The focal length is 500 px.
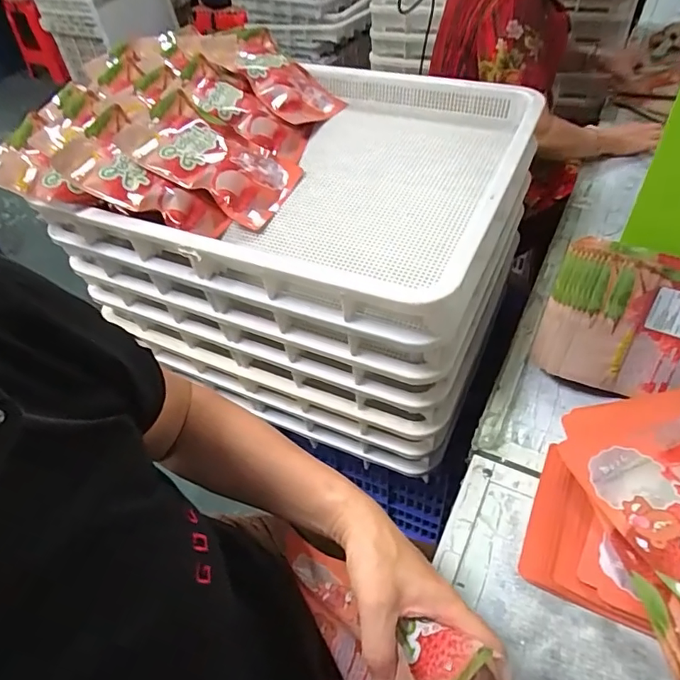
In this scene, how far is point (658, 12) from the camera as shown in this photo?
157.7 cm

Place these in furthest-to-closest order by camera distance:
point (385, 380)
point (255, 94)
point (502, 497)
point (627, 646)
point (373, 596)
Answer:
1. point (255, 94)
2. point (385, 380)
3. point (502, 497)
4. point (627, 646)
5. point (373, 596)

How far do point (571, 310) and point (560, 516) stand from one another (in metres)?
0.242

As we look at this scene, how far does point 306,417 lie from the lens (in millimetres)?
791

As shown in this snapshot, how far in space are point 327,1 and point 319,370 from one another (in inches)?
67.17

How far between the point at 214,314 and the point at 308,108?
38.7cm

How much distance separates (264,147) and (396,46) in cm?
79.5

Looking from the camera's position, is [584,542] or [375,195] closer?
[584,542]

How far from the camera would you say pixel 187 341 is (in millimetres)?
793

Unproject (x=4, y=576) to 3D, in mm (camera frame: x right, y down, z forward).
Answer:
(-163, 115, 242)

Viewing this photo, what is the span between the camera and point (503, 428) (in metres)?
0.610

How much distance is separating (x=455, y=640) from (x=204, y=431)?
25.8cm

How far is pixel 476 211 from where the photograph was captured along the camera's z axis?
0.603 metres

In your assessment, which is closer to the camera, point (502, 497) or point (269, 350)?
point (502, 497)

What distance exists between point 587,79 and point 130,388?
1.230 meters

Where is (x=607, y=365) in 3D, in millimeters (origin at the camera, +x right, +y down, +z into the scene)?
(319, 30, 594)

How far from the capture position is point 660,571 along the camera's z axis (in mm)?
430

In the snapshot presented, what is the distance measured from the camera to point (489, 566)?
506 millimetres

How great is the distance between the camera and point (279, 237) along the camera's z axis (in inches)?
25.60

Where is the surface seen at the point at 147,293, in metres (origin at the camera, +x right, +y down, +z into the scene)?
(-0.278, -0.067, 0.717)

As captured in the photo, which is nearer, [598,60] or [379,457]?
[379,457]

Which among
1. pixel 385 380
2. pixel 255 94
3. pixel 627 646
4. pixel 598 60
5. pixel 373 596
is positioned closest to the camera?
pixel 373 596

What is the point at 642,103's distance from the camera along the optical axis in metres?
1.063
